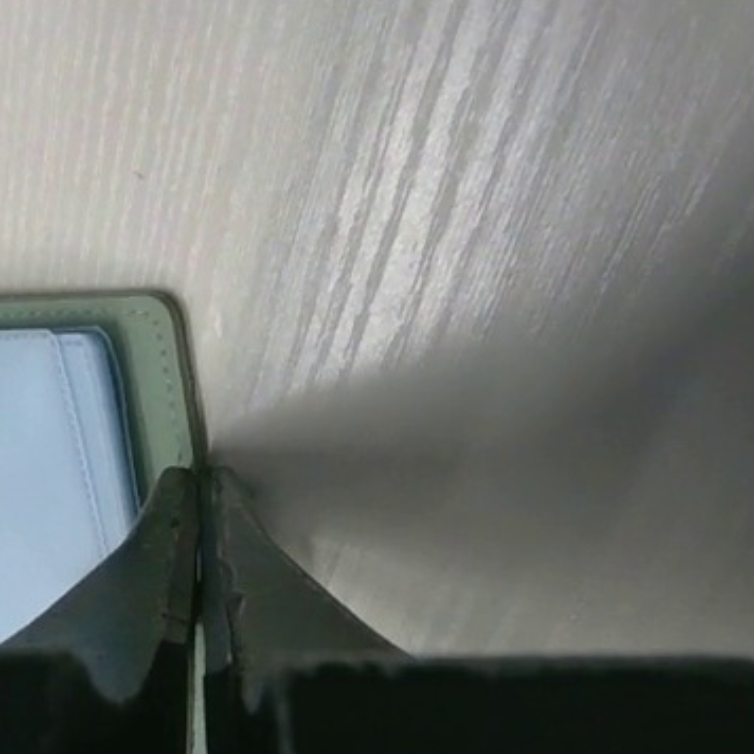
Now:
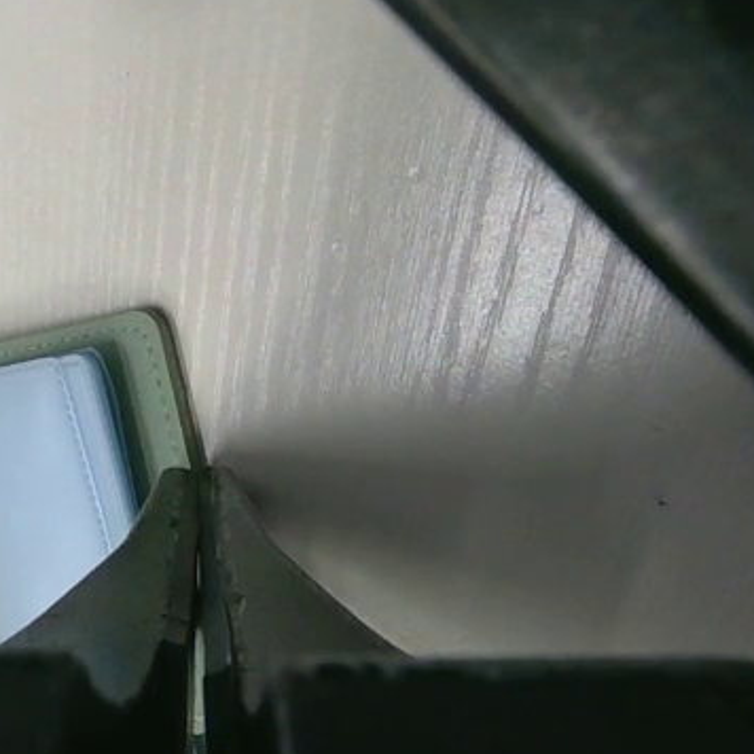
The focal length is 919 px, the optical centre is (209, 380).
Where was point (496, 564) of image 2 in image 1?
[703, 358]
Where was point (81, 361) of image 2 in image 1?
moved
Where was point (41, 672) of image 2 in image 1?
on the gripper
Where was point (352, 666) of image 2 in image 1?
on the gripper
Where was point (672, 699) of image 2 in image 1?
on the gripper
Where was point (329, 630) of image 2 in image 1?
on the gripper
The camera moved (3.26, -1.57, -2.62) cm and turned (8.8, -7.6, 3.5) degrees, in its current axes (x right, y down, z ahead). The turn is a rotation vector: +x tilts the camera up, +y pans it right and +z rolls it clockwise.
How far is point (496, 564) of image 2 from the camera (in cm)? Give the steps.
Same point in image 1: (703, 358)
Lens distortion: small
With the camera's turn undone = (703, 358) rotated by (-8.8, 7.6, -3.5) degrees = (879, 467)
Disparity in x = 879 - 496 = 383 px
Pixels from centre = 879 - 209 = 670 px
Depth = (focal length · move right - pixels from centre · move ahead) / disparity = (919 · 3.26 - 670 · (-2.62)) / 383 = (2995.94 - (-1755.4)) / 383 = 4751.34 / 383 = 12.4 cm
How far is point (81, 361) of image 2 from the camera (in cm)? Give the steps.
Same point in image 1: it moved, so can't triangulate
Depth by eye ≈ 15.8 cm
